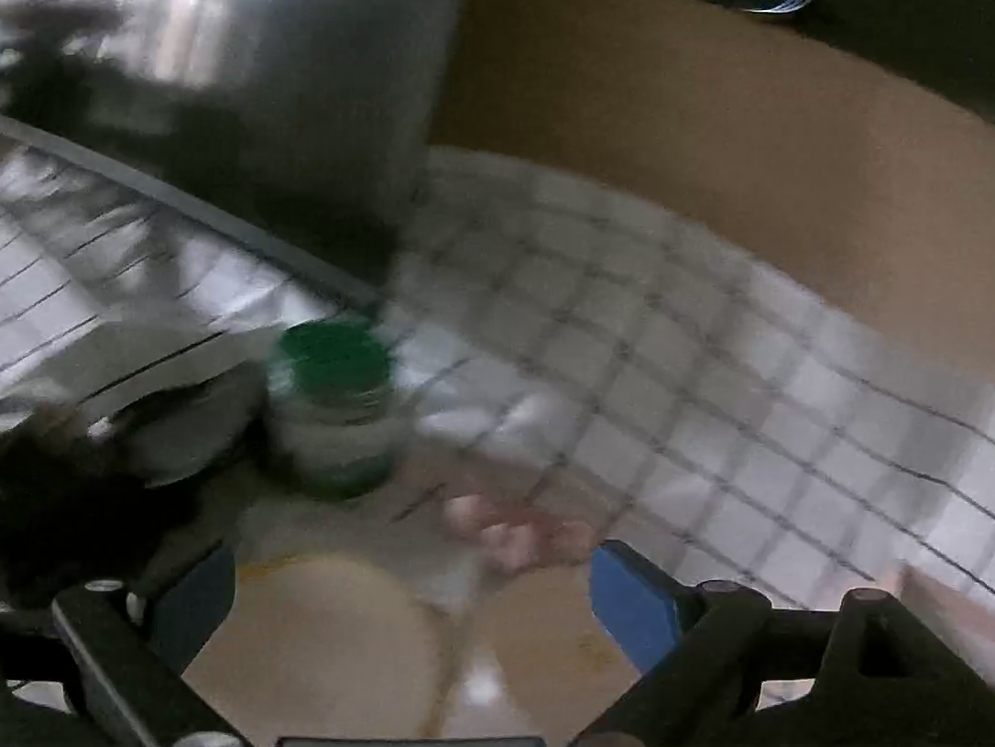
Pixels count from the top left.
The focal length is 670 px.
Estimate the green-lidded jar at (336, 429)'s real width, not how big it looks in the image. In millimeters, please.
About 66 mm.
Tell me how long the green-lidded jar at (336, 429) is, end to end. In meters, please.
About 0.092 m.
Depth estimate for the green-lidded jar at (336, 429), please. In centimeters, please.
About 32.8 cm.
